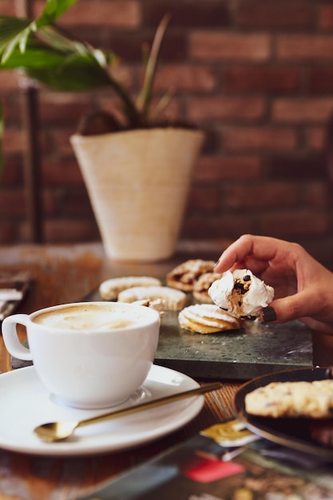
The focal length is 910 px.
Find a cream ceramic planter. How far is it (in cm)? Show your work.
Location: (139, 187)
Opposite edges: (137, 260), (139, 129)
Size in pixels = √((139 − 137)² + (260 − 129)²) = 131 px
Real size ≈ 20.7 cm
Depth = focal length × real size ÷ size in pixels = 910 × 20.7 ÷ 131 = 143.8 cm
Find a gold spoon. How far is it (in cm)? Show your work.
Location: (70, 426)
Opposite edges: (37, 434), (220, 385)
Size in pixels = √((220 − 37)² + (434 − 385)²) = 189 px
Real size ≈ 14.8 cm
Depth = focal length × real size ÷ size in pixels = 910 × 14.8 ÷ 189 = 71.3 cm
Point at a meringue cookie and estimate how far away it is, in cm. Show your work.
Location: (241, 293)
Opposite edges: (209, 287), (272, 299)
Size in pixels = √((272 − 209)² + (299 − 287)²) = 64 px
Real size ≈ 6.3 cm
Depth = focal length × real size ÷ size in pixels = 910 × 6.3 ÷ 64 = 89.6 cm
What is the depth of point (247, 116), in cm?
192.0
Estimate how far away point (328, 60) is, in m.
1.925
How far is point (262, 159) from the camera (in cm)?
193.4
